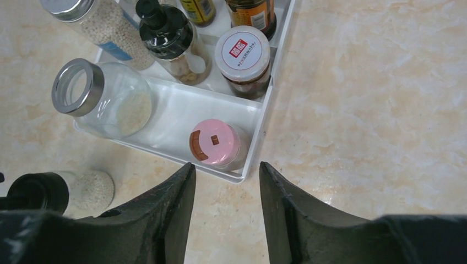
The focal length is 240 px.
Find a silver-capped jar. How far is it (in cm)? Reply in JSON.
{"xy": [101, 93], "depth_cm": 27.6}
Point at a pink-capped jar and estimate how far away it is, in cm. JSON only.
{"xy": [219, 140], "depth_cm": 23.9}
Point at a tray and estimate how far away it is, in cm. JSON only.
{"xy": [189, 104], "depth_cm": 36.7}
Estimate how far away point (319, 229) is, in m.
0.05
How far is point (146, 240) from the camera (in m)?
0.06
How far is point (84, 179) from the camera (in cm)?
34.3
